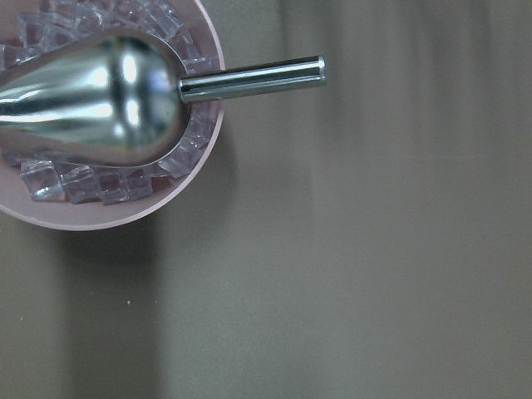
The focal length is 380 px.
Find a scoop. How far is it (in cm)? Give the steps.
Pixel: (105, 99)
Opposite edges: (152, 162), (167, 44)
Size in the image = sqrt((167 - 152)**2 + (162 - 44)**2) = 119 px
Physical size ~ 8.0 cm
Depth = focal length * physical size / size in the image = 380 * 8.0 / 119 = 25.5 cm
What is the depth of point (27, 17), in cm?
29.1
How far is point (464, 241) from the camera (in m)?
0.380
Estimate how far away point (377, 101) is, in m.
0.368
